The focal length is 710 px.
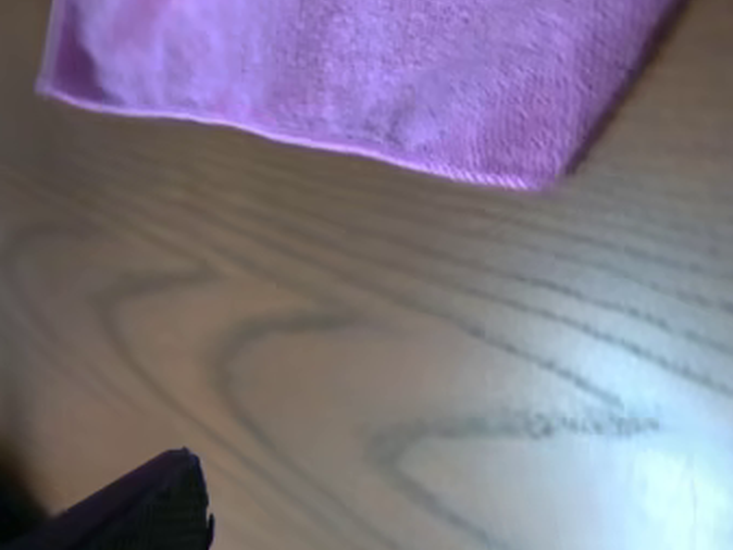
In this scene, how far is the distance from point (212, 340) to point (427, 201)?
0.450ft

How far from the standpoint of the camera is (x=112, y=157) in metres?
0.352

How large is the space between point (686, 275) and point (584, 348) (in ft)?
0.119

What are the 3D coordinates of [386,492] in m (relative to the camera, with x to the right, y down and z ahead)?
(0.008, 0.076, 0.252)

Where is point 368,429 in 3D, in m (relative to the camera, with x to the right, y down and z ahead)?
(0.002, 0.054, 0.254)

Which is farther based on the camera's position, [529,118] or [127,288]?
[127,288]

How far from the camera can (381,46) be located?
0.715 ft

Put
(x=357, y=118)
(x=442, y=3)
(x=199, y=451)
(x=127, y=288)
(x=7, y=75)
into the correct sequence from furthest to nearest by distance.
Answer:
1. (x=7, y=75)
2. (x=127, y=288)
3. (x=199, y=451)
4. (x=357, y=118)
5. (x=442, y=3)

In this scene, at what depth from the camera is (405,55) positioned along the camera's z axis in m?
0.211

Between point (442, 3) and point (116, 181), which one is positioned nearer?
point (442, 3)

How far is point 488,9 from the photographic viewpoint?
0.185m

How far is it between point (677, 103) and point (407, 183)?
90mm

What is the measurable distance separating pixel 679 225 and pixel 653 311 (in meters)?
0.023

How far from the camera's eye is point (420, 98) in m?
0.203

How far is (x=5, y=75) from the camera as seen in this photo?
422 mm

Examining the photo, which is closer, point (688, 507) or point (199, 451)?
point (688, 507)

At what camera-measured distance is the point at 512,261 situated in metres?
0.199

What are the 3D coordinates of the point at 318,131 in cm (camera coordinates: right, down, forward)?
(-1.5, -4.9, 24.2)

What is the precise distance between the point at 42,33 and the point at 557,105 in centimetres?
31.4

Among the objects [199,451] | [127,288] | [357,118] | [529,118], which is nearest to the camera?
[529,118]

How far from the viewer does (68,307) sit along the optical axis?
410 mm

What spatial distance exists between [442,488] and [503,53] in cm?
13.9

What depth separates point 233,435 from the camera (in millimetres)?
315
